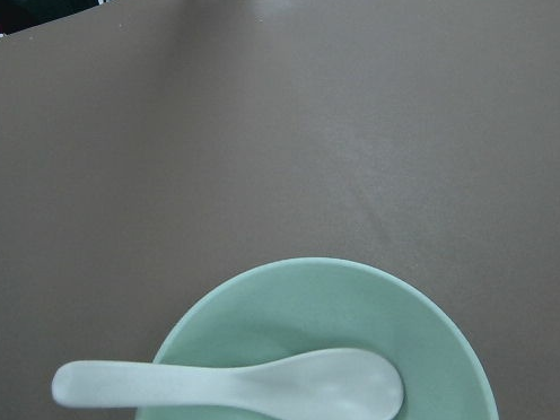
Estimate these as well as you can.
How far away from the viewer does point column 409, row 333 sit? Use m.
0.224 m

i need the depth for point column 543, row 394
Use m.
0.244 m

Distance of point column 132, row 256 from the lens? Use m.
0.316 m

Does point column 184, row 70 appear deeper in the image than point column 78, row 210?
yep

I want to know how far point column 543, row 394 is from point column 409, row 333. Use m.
0.077 m

